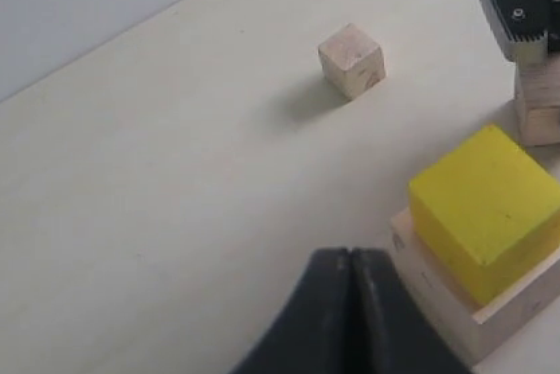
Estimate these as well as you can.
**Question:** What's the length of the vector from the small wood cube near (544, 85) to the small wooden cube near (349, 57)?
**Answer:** approximately 0.157 metres

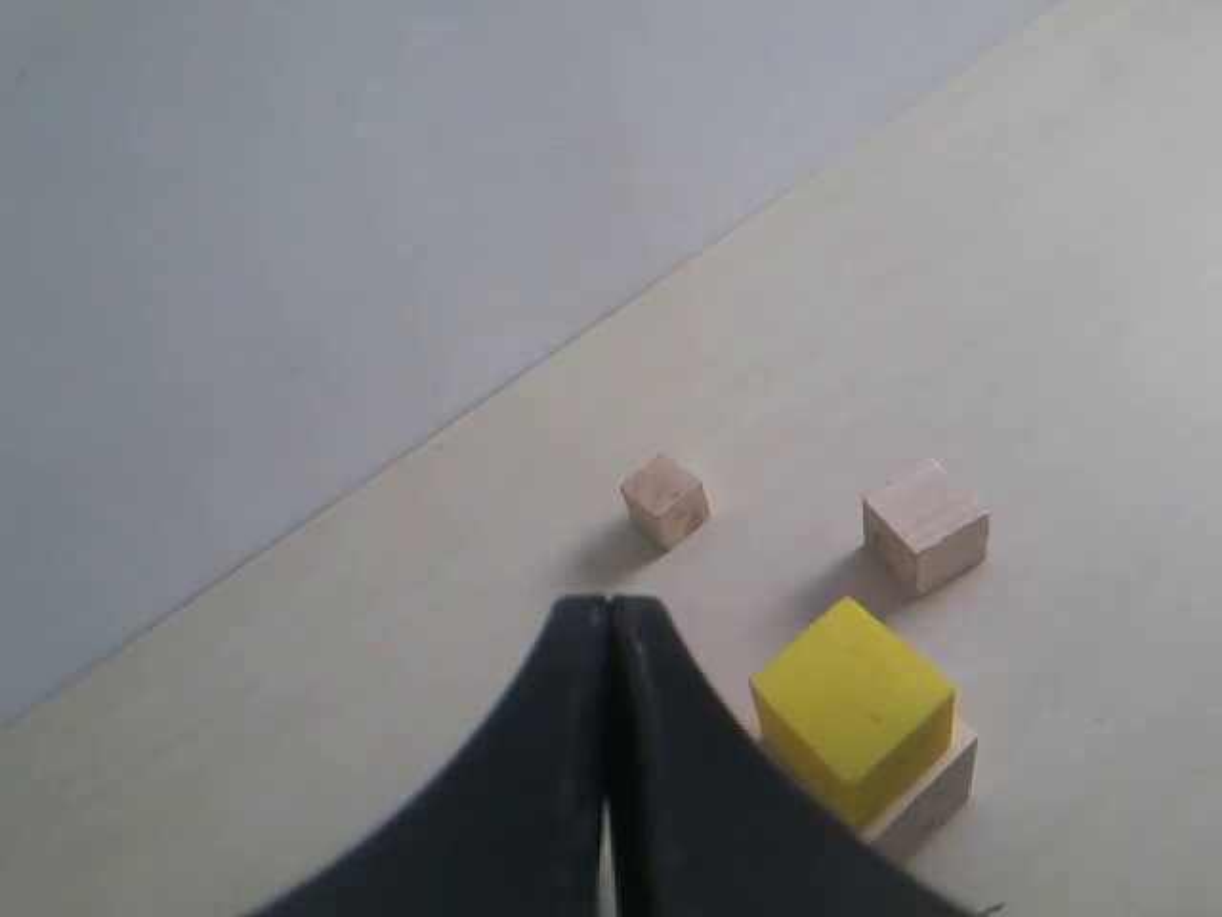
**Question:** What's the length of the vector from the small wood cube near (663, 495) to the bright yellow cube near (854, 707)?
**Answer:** approximately 0.236 metres

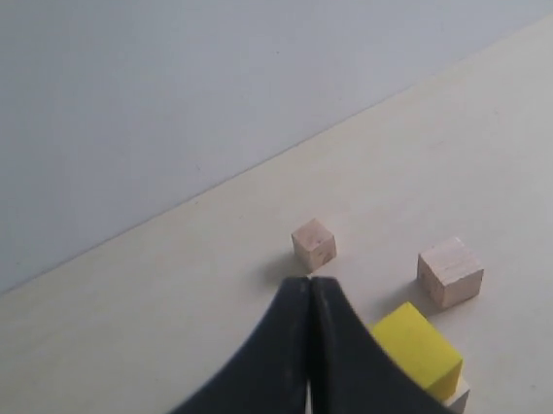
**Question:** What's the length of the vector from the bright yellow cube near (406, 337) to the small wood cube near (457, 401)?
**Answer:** approximately 0.085 metres

